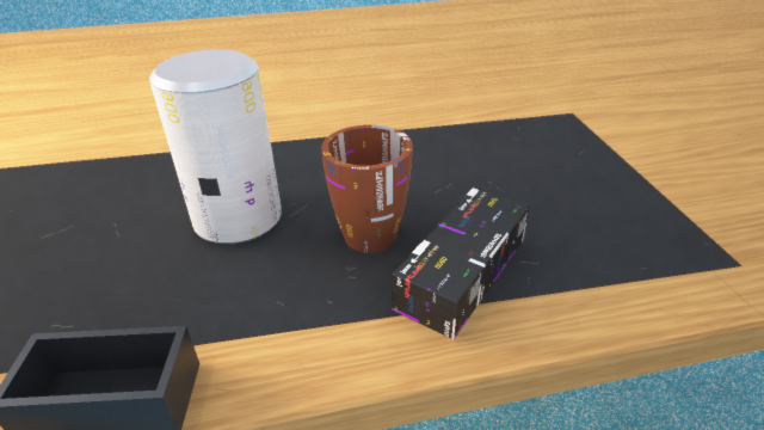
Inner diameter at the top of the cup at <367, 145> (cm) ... 5
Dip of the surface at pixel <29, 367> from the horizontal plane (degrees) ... 90
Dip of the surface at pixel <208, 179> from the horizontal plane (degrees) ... 90
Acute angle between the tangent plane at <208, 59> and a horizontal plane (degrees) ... 0
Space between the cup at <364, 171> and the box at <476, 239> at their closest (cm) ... 3
